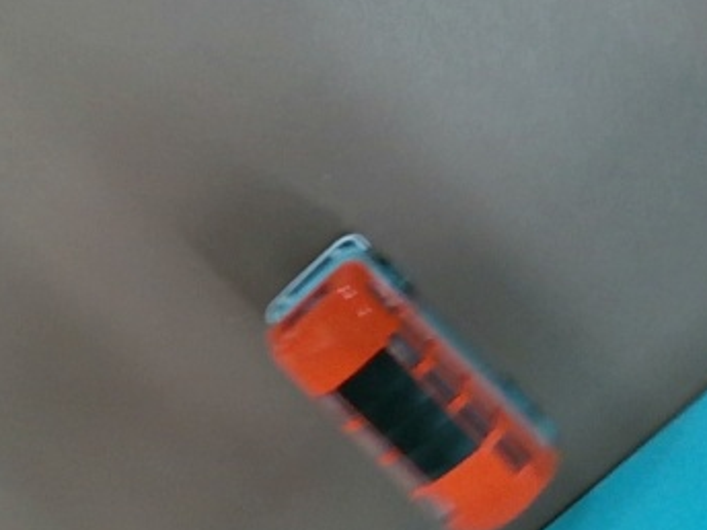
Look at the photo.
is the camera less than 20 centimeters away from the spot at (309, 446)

no

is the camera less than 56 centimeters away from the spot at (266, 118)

yes

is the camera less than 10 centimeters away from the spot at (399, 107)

no

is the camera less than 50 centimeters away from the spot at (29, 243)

yes

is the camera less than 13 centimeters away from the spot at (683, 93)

no

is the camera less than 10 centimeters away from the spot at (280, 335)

no

